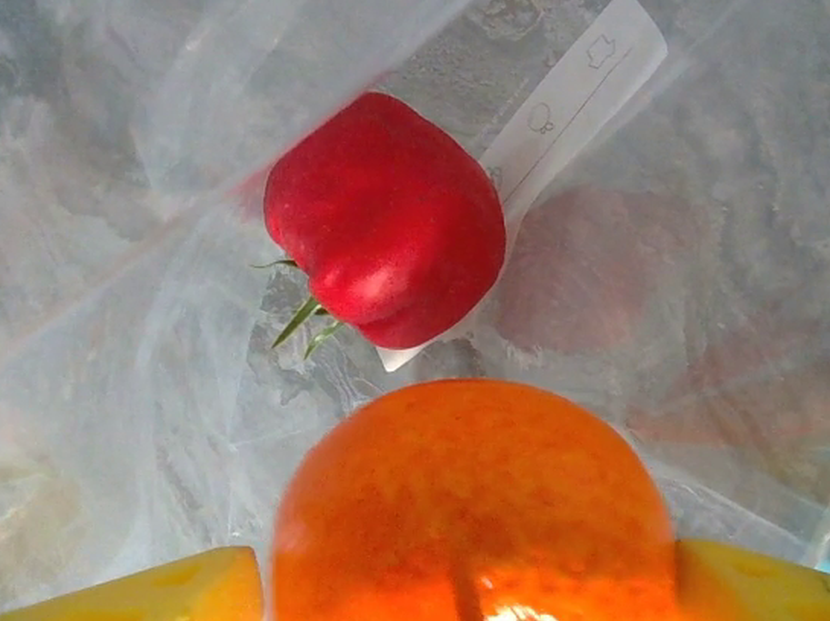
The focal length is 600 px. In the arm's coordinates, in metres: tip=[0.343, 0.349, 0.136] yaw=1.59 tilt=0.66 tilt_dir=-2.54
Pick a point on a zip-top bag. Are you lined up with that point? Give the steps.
Zip-top bag: pixel (121, 212)
Spot straight below the gripper: (464, 572)
Error right in the picture ≈ -0.225 m
Error up in the picture ≈ 0.123 m
Picture right, in the arm's axes = (cos(yaw), sin(yaw)) = (cos(1.59), sin(1.59)) = (-0.019, 1.000)
Picture up, in the arm's axes = (-sin(yaw), cos(yaw)) = (-1.000, -0.019)
Move = error right · picture right + error up · picture up = -0.225 · (-0.019, 1.000) + 0.123 · (-1.000, -0.019) = (-0.119, -0.227) m
Goal = tip + move = (0.343, 0.349) + (-0.119, -0.227) = (0.224, 0.122) m
Length of the move = √((-0.119)² + (-0.227)²) = 0.256 m
Lined up (within 0.02 m)? 0.256 ≥ 0.02, so no
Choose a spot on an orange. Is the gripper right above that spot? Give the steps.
Orange: pixel (471, 515)
Spot straight below the gripper: (464, 572)
Error right in the picture ≈ 0.006 m
Error up in the picture ≈ 0.011 m
Picture right, in the arm's axes = (cos(yaw), sin(yaw)) = (cos(1.59), sin(1.59)) = (-0.019, 1.000)
Picture up, in the arm's axes = (-sin(yaw), cos(yaw)) = (-1.000, -0.019)
Move = error right · picture right + error up · picture up = 0.006 · (-0.019, 1.000) + 0.011 · (-1.000, -0.019) = (-0.011, 0.006) m
Goal = tip + move = (0.343, 0.349) + (-0.011, 0.006) = (0.332, 0.355) m
Length of the move = √((-0.011)² + 0.006²) = 0.013 m
Lined up (within 0.02 m)? 0.013 < 0.02, so yes
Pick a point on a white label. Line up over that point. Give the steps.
White label: pixel (576, 87)
Spot straight below the gripper: (464, 572)
Error right in the picture ≈ 0.000 m
Error up in the picture ≈ 0.135 m
Picture right, in the arm's axes = (cos(yaw), sin(yaw)) = (cos(1.59), sin(1.59)) = (-0.019, 1.000)
Picture up, in the arm's axes = (-sin(yaw), cos(yaw)) = (-1.000, -0.019)
Move = error right · picture right + error up · picture up = 0.000 · (-0.019, 1.000) + 0.135 · (-1.000, -0.019) = (-0.135, -0.003) m
Goal = tip + move = (0.343, 0.349) + (-0.135, -0.003) = (0.208, 0.346) m
Length of the move = √((-0.135)² + (-0.003)²) = 0.135 m
Lined up to begin with (within 0.02 m)? 0.135 ≥ 0.02, so no
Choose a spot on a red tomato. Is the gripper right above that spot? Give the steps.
Red tomato: pixel (386, 216)
Spot straight below the gripper: (464, 572)
Error right in the picture ≈ -0.041 m
Error up in the picture ≈ 0.076 m
Picture right, in the arm's axes = (cos(yaw), sin(yaw)) = (cos(1.59), sin(1.59)) = (-0.019, 1.000)
Picture up, in the arm's axes = (-sin(yaw), cos(yaw)) = (-1.000, -0.019)
Move = error right · picture right + error up · picture up = -0.041 · (-0.019, 1.000) + 0.076 · (-1.000, -0.019) = (-0.075, -0.042) m
Goal = tip + move = (0.343, 0.349) + (-0.075, -0.042) = (0.268, 0.307) m
Length of the move = √((-0.075)² + (-0.042)²) = 0.086 m
Lined up (within 0.02 m)? 0.086 ≥ 0.02, so no
